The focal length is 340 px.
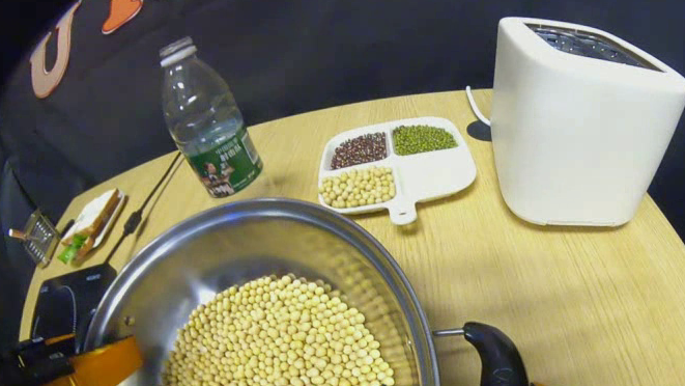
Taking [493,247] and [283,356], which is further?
[493,247]

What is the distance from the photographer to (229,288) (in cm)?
24.3

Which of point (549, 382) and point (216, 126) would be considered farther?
point (216, 126)

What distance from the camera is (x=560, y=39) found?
0.230 meters

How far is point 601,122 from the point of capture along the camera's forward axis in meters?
0.155

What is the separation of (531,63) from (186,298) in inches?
12.21

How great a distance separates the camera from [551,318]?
16.7 cm

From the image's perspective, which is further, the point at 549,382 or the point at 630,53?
the point at 630,53

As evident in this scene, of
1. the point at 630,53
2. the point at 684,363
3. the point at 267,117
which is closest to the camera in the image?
the point at 684,363

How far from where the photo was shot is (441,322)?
0.628ft

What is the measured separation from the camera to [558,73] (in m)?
0.152

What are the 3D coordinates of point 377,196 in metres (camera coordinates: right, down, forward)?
(0.030, 0.004, 0.285)

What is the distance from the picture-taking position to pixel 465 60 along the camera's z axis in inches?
19.83

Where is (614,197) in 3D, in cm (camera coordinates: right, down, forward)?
(19.3, -0.5, 18.2)

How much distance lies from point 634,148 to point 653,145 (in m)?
0.015

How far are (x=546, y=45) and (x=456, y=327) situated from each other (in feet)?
0.726

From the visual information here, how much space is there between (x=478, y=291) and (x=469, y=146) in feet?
0.670

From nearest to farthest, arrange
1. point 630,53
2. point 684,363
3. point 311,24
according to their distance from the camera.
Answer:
point 684,363
point 630,53
point 311,24

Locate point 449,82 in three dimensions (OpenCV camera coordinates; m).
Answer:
(0.169, -0.225, 0.534)

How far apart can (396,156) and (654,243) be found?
0.263m

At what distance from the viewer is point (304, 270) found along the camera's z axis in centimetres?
22.5

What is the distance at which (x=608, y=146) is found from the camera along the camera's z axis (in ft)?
0.531

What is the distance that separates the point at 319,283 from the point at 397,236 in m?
0.081
